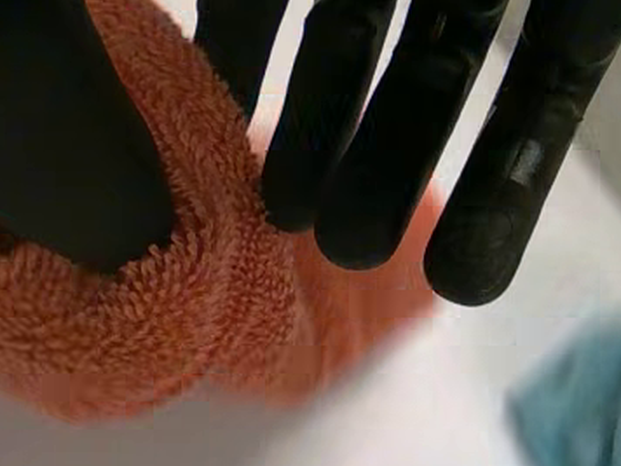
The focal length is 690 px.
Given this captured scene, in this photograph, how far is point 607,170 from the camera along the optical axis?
2.291ft

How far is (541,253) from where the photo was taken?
48.2 cm

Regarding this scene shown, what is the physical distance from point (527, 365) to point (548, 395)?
0.060 ft

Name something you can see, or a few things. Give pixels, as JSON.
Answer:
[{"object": "orange towel", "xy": [178, 290]}]

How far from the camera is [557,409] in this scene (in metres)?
0.311

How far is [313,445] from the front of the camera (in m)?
0.233

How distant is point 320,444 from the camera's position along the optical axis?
0.236 m

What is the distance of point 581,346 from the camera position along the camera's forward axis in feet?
1.422

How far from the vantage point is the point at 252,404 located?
226 millimetres

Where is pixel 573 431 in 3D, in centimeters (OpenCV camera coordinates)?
(11.5, 8.8, 30.5)

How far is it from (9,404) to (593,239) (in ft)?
1.707

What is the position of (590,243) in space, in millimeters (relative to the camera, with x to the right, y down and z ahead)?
(227, 9, 576)

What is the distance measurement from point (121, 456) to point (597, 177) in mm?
628

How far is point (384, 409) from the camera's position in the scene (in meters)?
0.270
